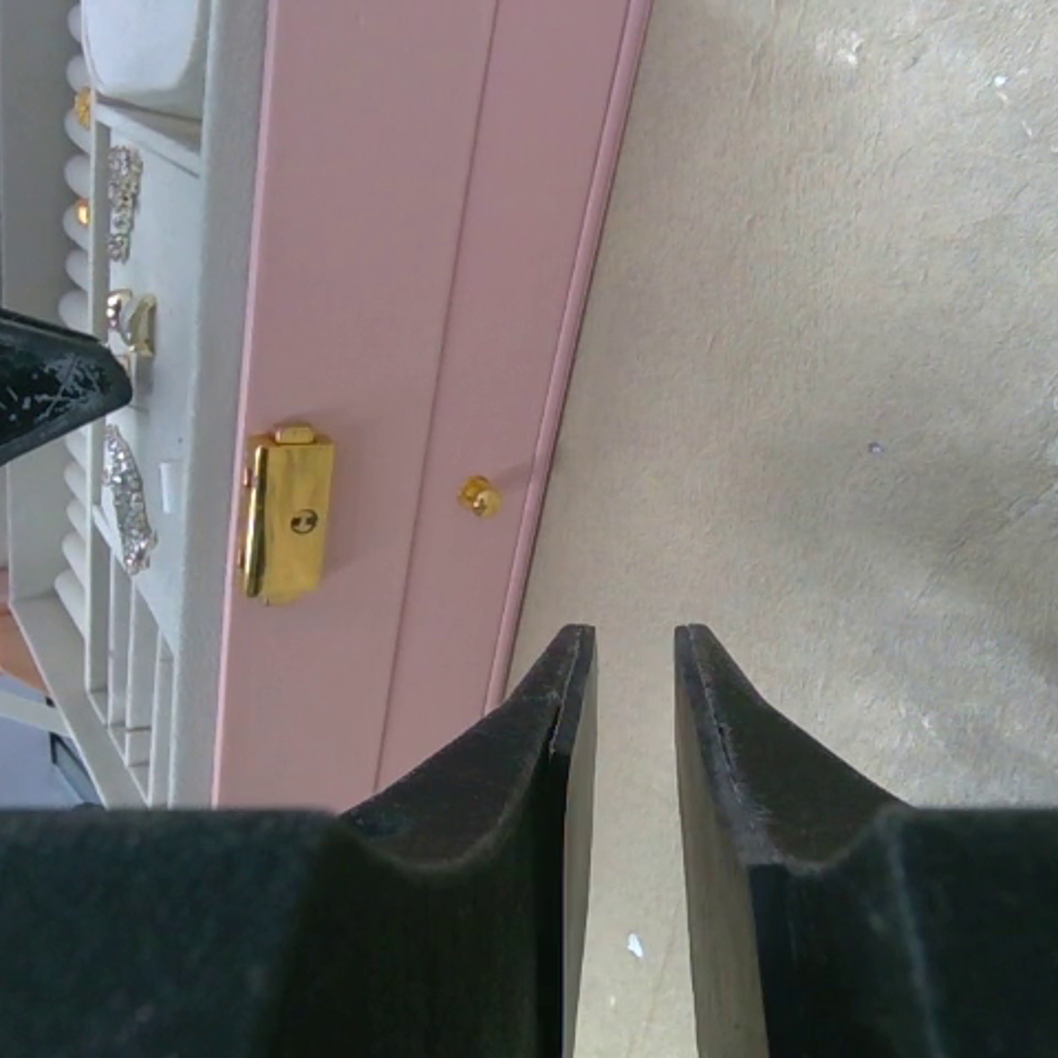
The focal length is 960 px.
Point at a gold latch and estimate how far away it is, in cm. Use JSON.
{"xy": [292, 452], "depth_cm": 18.3}
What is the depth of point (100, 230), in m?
0.239
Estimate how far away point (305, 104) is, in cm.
16.0
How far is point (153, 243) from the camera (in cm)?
21.0
